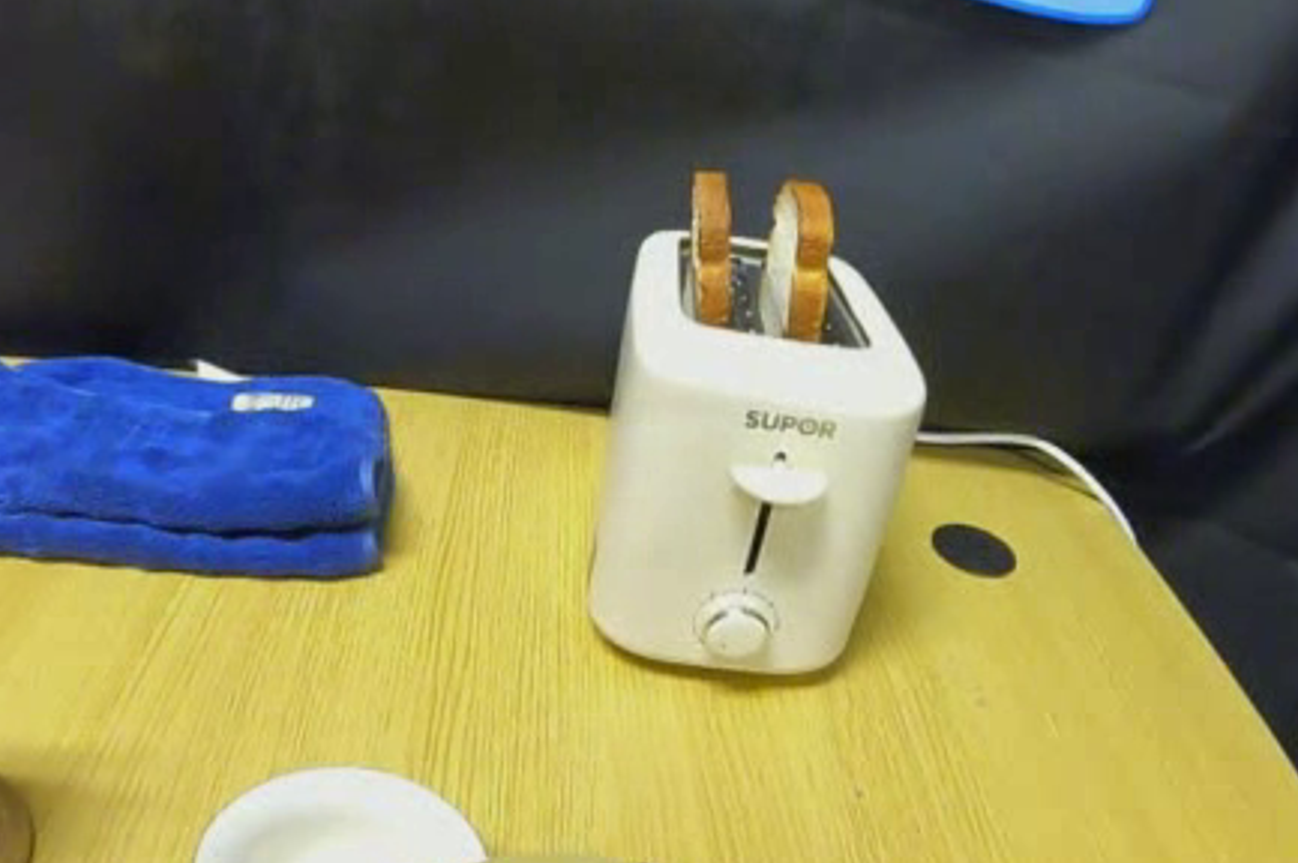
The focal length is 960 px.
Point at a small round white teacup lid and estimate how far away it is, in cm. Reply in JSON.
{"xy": [337, 834], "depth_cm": 27.5}
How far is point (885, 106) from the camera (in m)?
0.52
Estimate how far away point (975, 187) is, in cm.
53.4
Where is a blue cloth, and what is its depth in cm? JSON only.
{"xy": [70, 459], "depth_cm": 48.4}
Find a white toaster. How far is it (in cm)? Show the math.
Pixel: (762, 424)
Edge pixels: (611, 436), (898, 484)
Apparent span = √((898 - 611)² + (484 - 436)²) = 291 px
Physical span ≈ 11.9 cm
Distance from the camera = focal length · physical span / apparent span = 960 · 11.9 / 291 = 39.3 cm
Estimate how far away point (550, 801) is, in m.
0.36
